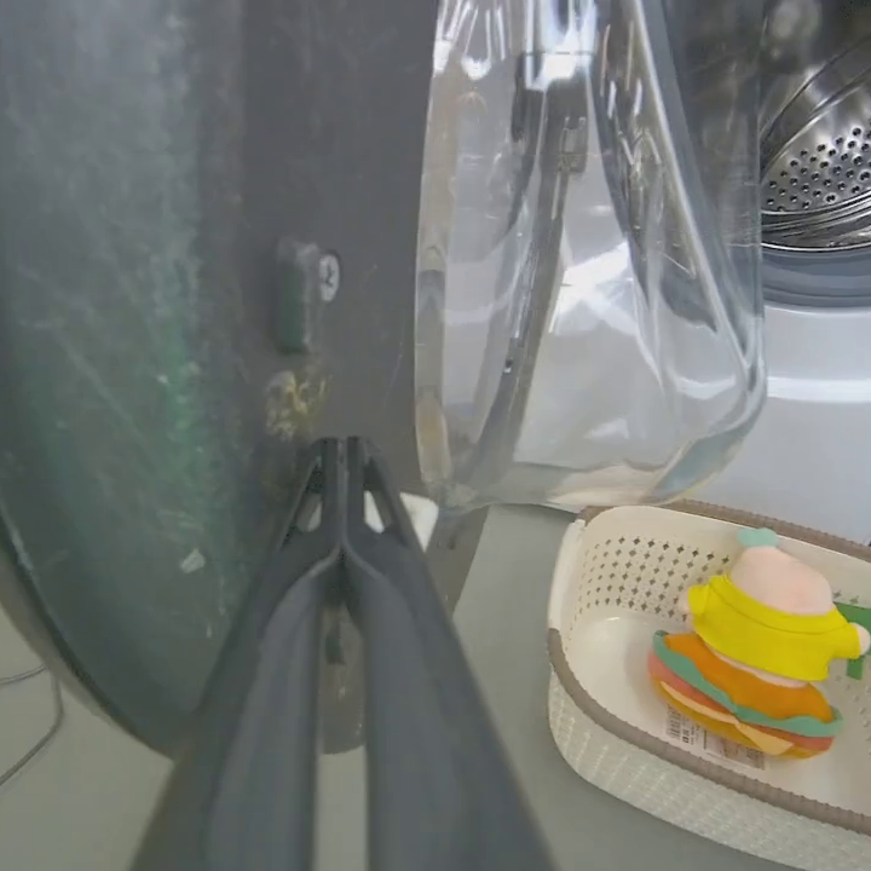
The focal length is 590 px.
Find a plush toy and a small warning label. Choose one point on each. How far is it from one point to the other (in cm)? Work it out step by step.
Plush toy: at (734, 669), depth ~ 47.7 cm
Small warning label: at (740, 751), depth ~ 48.8 cm
Gap across the image ~ 7.8 cm
Depth gap = 48.8 - 47.7 = 1.1 cm
Straight-line distance = sqrt(gap across the image**2 + depth gap**2) = sqrt(7.8**2 + 1.1**2) = 7.9 cm
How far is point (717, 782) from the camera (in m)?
0.353
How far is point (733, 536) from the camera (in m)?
0.515
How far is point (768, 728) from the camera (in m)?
0.458
